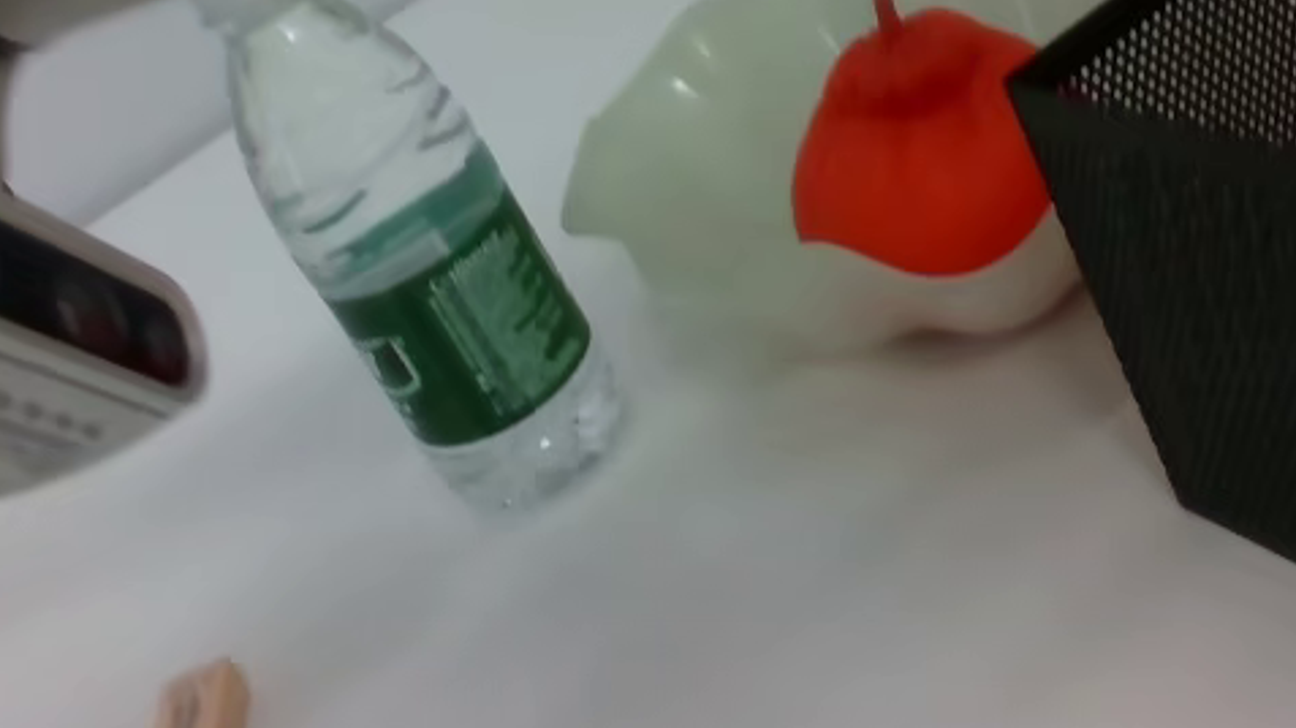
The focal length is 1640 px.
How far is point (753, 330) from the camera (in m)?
0.483
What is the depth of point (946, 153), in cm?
41.2
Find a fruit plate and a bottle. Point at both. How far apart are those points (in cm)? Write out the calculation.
Fruit plate: pixel (683, 161), depth ≈ 52.1 cm
Bottle: pixel (389, 202), depth ≈ 41.7 cm
Difference across the image ≈ 8.0 cm
Depth difference = 52.1 − 41.7 = 10.4 cm
Total distance = √(difference across the image² + depth difference²) = √(8.0² + 10.4²) = 13.1 cm
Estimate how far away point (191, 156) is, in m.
0.866
